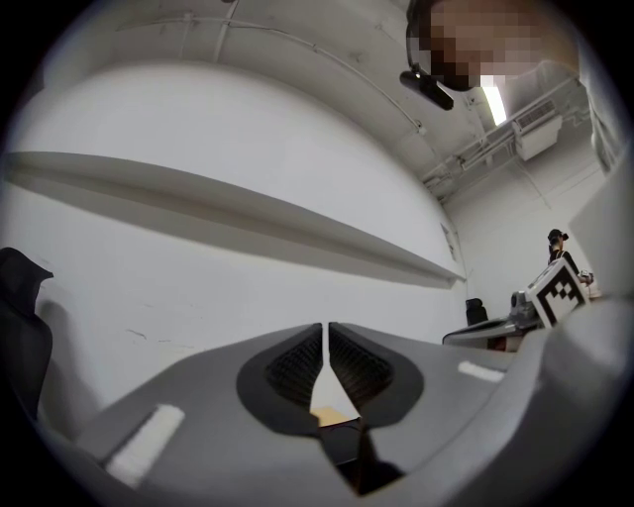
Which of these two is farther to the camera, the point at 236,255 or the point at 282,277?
the point at 282,277

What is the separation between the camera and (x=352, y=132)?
3.867 ft

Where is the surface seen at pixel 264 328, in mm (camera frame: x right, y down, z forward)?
(-188, 266, 470)

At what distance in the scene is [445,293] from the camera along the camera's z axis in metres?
1.47

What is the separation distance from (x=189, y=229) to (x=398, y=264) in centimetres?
124.4

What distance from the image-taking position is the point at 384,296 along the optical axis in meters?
0.85

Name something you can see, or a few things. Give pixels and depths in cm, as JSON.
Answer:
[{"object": "white wall", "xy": [197, 257], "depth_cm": 43.0}]

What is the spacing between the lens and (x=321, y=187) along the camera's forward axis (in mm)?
615

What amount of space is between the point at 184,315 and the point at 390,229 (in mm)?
1008

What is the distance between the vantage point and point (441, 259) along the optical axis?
1.21 metres

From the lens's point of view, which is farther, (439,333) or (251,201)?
(439,333)

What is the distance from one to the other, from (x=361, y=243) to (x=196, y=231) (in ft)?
2.43

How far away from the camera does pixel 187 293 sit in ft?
1.24

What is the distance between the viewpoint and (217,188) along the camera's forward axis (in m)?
0.42

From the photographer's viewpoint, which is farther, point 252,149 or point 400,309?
point 400,309

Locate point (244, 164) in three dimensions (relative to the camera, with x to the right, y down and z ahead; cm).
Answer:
(-26.5, -31.0, 45.4)

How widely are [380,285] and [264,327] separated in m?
0.69

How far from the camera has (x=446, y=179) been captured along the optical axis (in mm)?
1914
